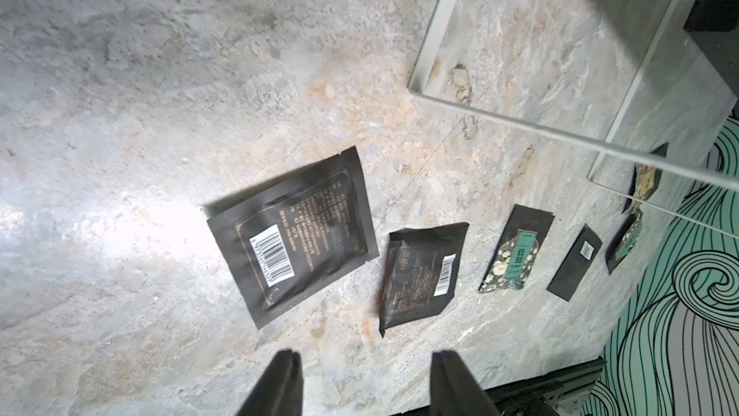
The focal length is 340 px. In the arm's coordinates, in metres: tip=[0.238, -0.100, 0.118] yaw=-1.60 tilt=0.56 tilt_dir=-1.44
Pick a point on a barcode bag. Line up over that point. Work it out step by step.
Barcode bag: at (293, 238)
Going straight down, the gripper lands at: (259, 207)
Offset right in the picture: about 0.018 m
Offset up in the picture: about -0.022 m
Picture right, in the arm's axes = (cos(yaw), sin(yaw)) = (cos(-1.60), sin(-1.60)) = (-0.029, -1.000)
Picture up, in the arm's axes = (-sin(yaw), cos(yaw)) = (1.000, -0.029)
Move = offset right * picture right + offset up * picture up = 0.018 * (-0.029, -1.000) + (-0.022) * (1.000, -0.029) = (-0.023, -0.017) m
Target = tip + move = (0.238, -0.100) + (-0.023, -0.017) = (0.215, -0.117) m
Distance to move = sqrt((-0.023)^2 + (-0.017)^2) = 0.029 m
Lined up before the move (within 0.02 m)? 0.029 >= 0.02, so no
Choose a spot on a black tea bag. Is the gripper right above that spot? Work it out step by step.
Black tea bag: at (529, 223)
Going straight down, the gripper lands at: (259, 207)
Offset right in the picture: about 0.257 m
Offset up in the picture: about -0.086 m
Picture right, in the arm's axes = (cos(yaw), sin(yaw)) = (cos(-1.60), sin(-1.60)) = (-0.029, -1.000)
Picture up, in the arm's axes = (-sin(yaw), cos(yaw)) = (1.000, -0.029)
Move = offset right * picture right + offset up * picture up = 0.257 * (-0.029, -1.000) + (-0.086) * (1.000, -0.029) = (-0.093, -0.255) m
Target = tip + move = (0.238, -0.100) + (-0.093, -0.255) = (0.145, -0.355) m
Distance to move = sqrt((-0.093)^2 + (-0.255)^2) = 0.271 m
Lined up (within 0.02 m)? 0.271 >= 0.02, so no
